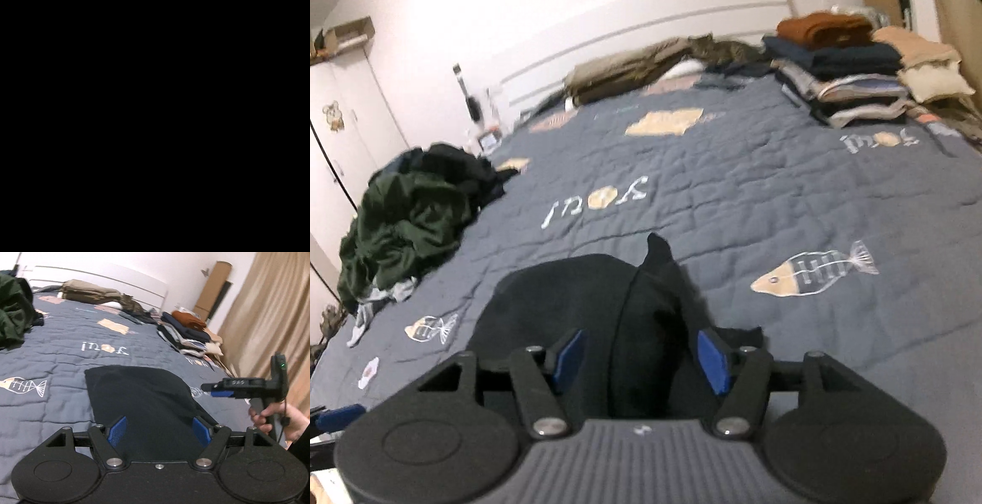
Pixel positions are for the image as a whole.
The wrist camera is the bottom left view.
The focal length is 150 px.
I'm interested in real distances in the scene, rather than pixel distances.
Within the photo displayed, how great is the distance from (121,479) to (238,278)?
2396mm

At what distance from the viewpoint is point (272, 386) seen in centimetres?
21.8

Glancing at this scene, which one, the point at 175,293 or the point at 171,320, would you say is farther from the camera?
the point at 175,293

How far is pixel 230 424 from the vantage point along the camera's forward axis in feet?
1.508

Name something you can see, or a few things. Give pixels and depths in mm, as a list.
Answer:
- grey-blue quilt [59, 361]: 387 mm
- black garment [143, 397]: 322 mm

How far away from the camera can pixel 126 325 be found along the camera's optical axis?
1.042 m

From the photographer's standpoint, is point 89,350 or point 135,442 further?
point 89,350

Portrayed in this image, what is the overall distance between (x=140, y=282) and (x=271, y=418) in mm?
1941

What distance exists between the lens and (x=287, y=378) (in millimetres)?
203

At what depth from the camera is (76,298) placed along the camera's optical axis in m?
1.150

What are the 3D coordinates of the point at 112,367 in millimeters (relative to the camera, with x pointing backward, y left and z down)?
(-381, 109, -27)

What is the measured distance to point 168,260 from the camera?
5.245 ft

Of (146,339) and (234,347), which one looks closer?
(146,339)

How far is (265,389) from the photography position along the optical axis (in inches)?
8.81

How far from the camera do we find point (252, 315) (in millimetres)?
1378

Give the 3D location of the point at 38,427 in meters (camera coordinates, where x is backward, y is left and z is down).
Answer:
(-0.202, 0.209, 0.087)

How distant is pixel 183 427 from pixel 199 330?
0.871 m

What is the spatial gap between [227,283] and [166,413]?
2.275 metres
